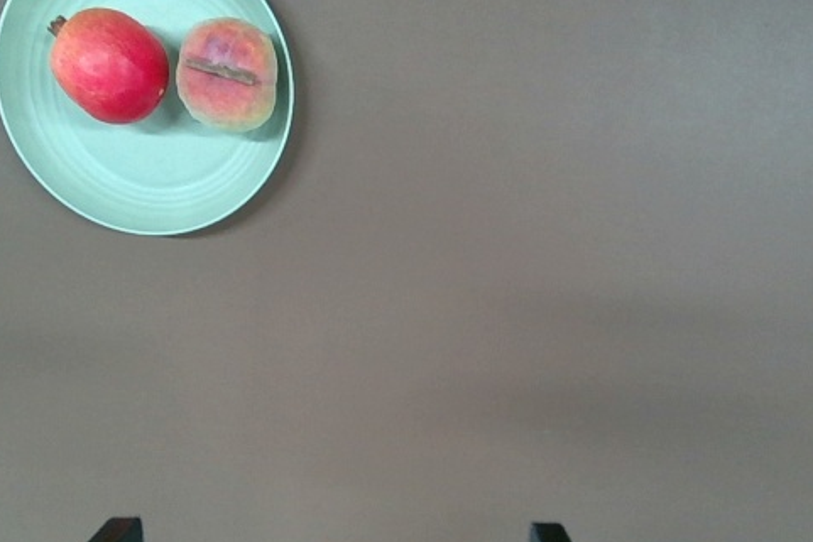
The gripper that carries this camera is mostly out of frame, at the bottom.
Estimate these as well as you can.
To aim directly at the pale green round plate at (163, 176), the end effector must shift, in its own camera frame, up.
Compared with the jaws, the pale green round plate at (163, 176) is off to the left.
In the end effector frame, the vertical misalignment between the approach axis and the fruit at (109, 63) is 7.4 inches up.
Moving straight along its axis, the tool tip reaches the level of the fruit at (109, 63) after 12.1 inches.
The TCP must translate sideways to align with the fruit at (109, 63), by 7.0 inches left.
